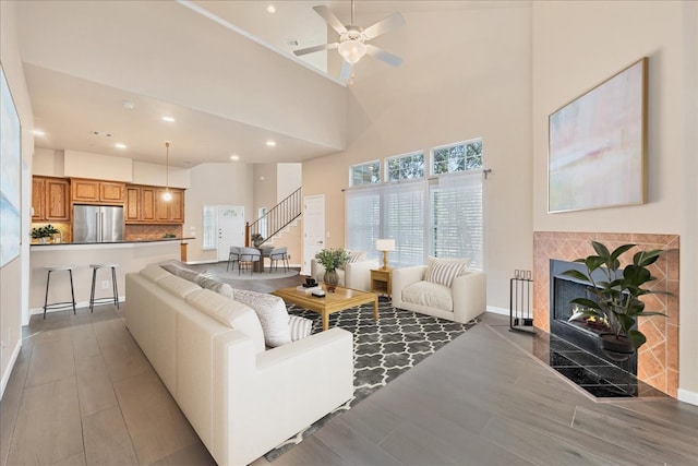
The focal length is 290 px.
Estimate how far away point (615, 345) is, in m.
2.367
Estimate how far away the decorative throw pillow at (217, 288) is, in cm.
227.5
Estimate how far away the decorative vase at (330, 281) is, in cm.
435.2
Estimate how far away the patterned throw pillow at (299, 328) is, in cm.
229.9
